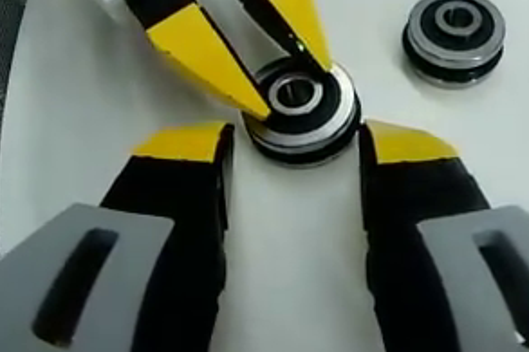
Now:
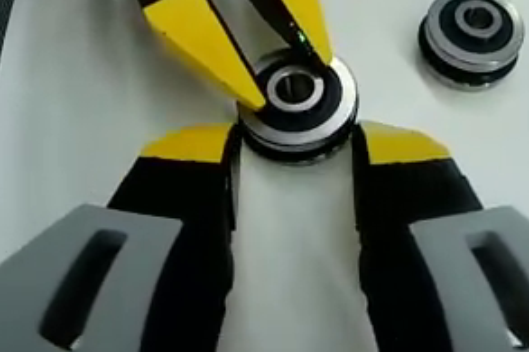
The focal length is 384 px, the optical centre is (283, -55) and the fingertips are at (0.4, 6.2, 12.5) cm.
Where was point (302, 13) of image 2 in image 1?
[300, 24]
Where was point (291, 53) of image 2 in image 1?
[291, 61]
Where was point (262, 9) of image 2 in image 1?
[262, 22]
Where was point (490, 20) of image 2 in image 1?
[470, 19]
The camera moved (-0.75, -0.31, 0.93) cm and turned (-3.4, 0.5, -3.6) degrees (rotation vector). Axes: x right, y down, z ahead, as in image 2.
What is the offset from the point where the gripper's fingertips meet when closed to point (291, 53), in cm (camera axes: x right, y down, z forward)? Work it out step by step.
Same point in image 1: (291, 61)
Lens distortion: small
Without the rotation = (291, 61) rotated by (3.4, -0.5, 3.6) degrees = (281, 37)
Parallax in y = 37 − 53 = -16 px
Pixels from centre = 37 − (-55) = 92 px
Depth = (focal length × move down − pixels from centre × move ahead) / parallax = (384 × (-0.31) − 92 × 0.93) / (-16) = (-119.04 − 85.56) / (-16) = -204.6 / (-16) = 12.8 cm
Right of the camera = (x − centre x) × depth / focal length = (291 − 283) × 12.8 / 384 = 0.3 cm
Down from the camera = (y − centre y) × depth / focal length = (53 − (-55)) × 12.8 / 384 = 3.6 cm
From the fingertips = (right, down, depth) − fingertips = (0.3, 3.6, 12.8) − (0.4, 6.2, 12.5) = (-0.1, -2.6, 0.3) cm
Between the fingers? no
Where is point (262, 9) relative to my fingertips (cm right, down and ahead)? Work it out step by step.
Same point in image 1: (262, 22)
Lens distortion: small
Without the rotation = (262, 22) rotated by (3.4, -0.5, 3.6) degrees = (255, -3)
Parallax in y = -3 − 9 = -12 px
Pixels from centre = -3 − (-55) = 52 px
Depth = (focal length × move down − pixels from centre × move ahead) / parallax = (384 × (-0.31) − 52 × 0.93) / (-12) = (-119.04 − 48.36) / (-12) = -167.4 / (-12) = 14.0 cm
Right of the camera = (x − centre x) × depth / focal length = (262 − 283) × 14.0 / 384 = -0.8 cm
Down from the camera = (y − centre y) × depth / focal length = (9 − (-55)) × 14.0 / 384 = 2.3 cm
From the fingertips = (right, down, depth) − fingertips = (-0.8, 2.3, 14.0) − (0.4, 6.2, 12.5) = (-1.2, -3.9, 1.5) cm
Between the fingers? no
